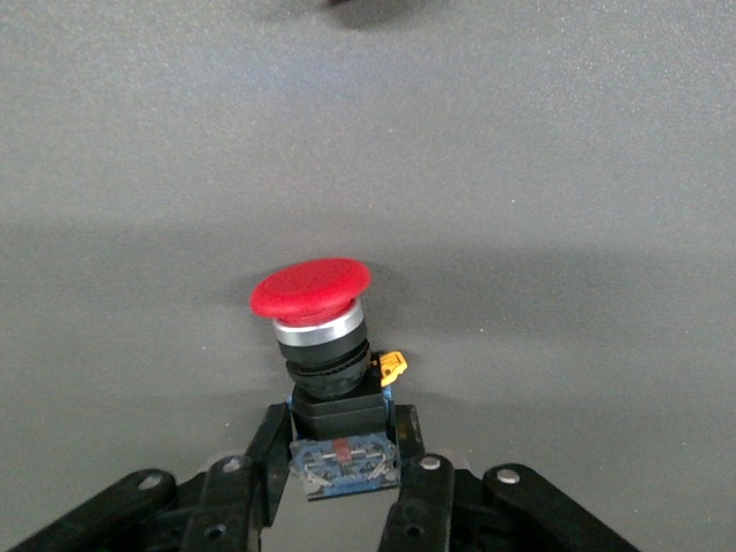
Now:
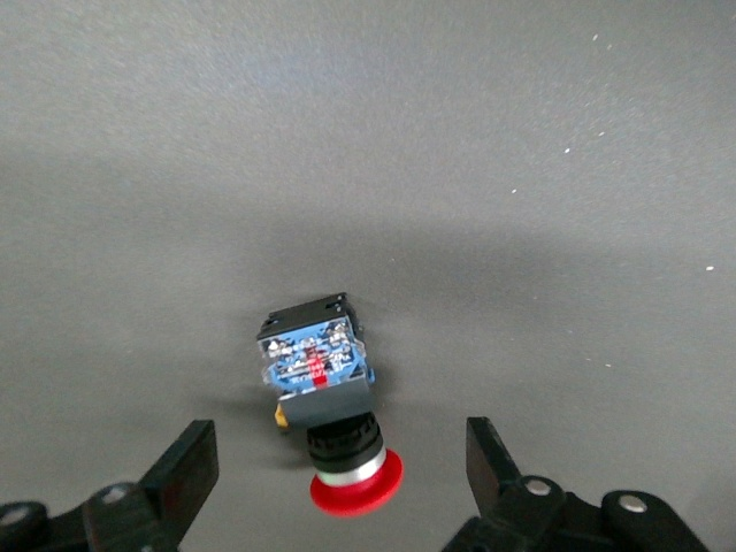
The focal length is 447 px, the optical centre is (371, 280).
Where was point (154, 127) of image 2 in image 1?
out of view
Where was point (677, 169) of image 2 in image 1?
out of view
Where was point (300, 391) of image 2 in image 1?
moved
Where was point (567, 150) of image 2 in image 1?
out of view
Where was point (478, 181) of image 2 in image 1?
out of view
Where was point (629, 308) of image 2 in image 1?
out of view
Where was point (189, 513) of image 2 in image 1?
on the gripper
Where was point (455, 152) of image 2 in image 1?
out of view
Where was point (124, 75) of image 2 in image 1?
out of view
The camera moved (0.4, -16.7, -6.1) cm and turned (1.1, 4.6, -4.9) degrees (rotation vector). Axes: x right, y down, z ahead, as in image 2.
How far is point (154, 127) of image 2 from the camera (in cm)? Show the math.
Match in image 1: out of view, so can't triangulate
Depth ≈ 15.8 cm
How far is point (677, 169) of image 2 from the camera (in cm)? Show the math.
Match in image 1: out of view, so can't triangulate
Depth ≈ 17.6 cm
